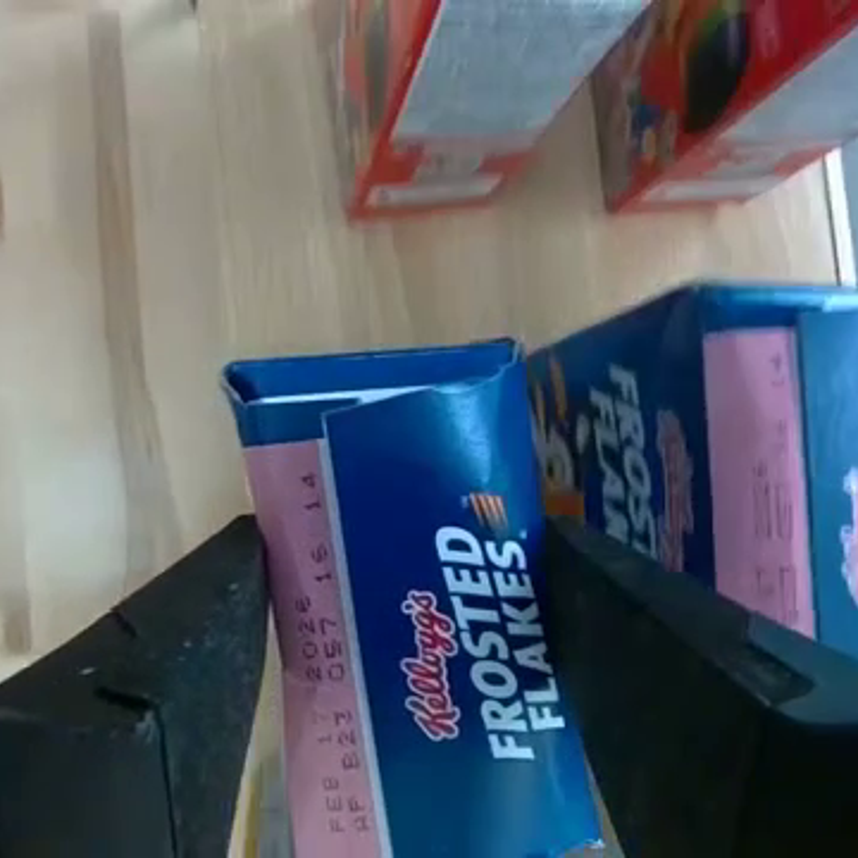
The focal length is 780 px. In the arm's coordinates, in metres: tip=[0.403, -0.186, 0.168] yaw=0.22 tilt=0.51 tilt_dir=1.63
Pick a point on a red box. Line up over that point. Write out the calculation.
Red box: at (458, 72)
Going straight down, the gripper lands at: (426, 556)
Gap right in the picture ~ 0.010 m
Gap up in the picture ~ 0.088 m
Picture right, in the arm's axes = (cos(yaw), sin(yaw)) = (cos(0.22), sin(0.22)) = (0.976, 0.218)
Picture up, in the arm's axes = (-sin(yaw), cos(yaw)) = (-0.218, 0.976)
Move = gap right * picture right + gap up * picture up = 0.010 * (0.976, 0.218) + 0.088 * (-0.218, 0.976) = (-0.009, 0.088) m
New position = tip + move = (0.403, -0.186) + (-0.009, 0.088) = (0.394, -0.098) m
Distance to move = sqrt((-0.009)**2 + 0.088**2) = 0.088 m
Lined up before moving (within 0.02 m)? 0.088 >= 0.02, so no
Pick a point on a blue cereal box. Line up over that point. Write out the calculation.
Blue cereal box: at (437, 771)
Going straight down, the gripper lands at: (426, 556)
Gap right in the picture ~ -0.001 m
Gap up in the picture ~ -0.026 m
Picture right, in the arm's axes = (cos(yaw), sin(yaw)) = (cos(0.22), sin(0.22)) = (0.976, 0.218)
Picture up, in the arm's axes = (-sin(yaw), cos(yaw)) = (-0.218, 0.976)
Move = gap right * picture right + gap up * picture up = -0.001 * (0.976, 0.218) + (-0.026) * (-0.218, 0.976) = (0.005, -0.026) m
New position = tip + move = (0.403, -0.186) + (0.005, -0.026) = (0.408, -0.212) m
Distance to move = sqrt(0.005**2 + (-0.026)**2) = 0.026 m
Lined up before moving (within 0.02 m)? 0.026 >= 0.02, so no
